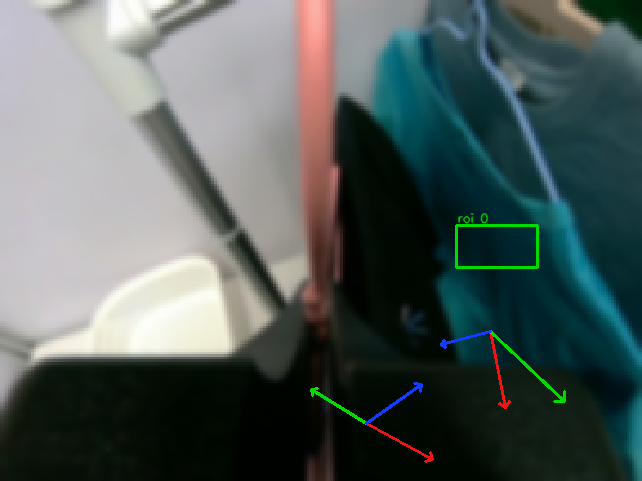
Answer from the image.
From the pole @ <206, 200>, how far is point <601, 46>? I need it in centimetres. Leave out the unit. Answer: 24.3
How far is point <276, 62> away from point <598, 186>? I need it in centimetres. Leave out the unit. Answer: 36.9
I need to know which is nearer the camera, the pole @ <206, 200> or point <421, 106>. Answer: pole @ <206, 200>
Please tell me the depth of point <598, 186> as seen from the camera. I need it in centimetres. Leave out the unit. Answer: 26.2
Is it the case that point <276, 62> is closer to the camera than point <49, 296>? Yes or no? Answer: Yes
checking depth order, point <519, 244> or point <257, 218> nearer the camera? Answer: point <519, 244>
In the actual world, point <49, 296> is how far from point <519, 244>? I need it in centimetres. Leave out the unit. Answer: 75.9
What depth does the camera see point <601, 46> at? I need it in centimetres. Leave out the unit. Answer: 21.7
